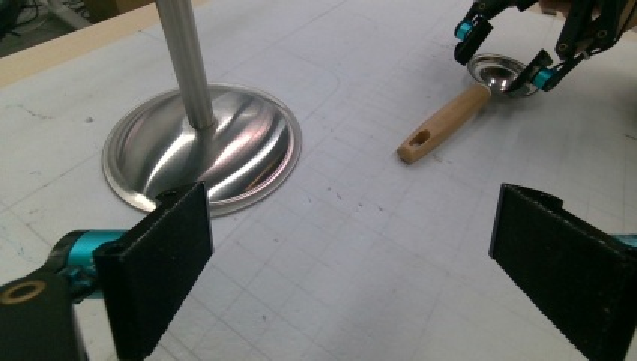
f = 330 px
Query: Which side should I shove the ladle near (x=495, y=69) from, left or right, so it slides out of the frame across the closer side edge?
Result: left
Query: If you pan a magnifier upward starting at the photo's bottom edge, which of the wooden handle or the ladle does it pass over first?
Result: the wooden handle
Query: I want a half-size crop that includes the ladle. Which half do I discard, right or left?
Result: left
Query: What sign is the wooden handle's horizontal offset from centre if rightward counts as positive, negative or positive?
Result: positive
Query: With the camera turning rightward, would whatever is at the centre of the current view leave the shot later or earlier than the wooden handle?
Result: earlier
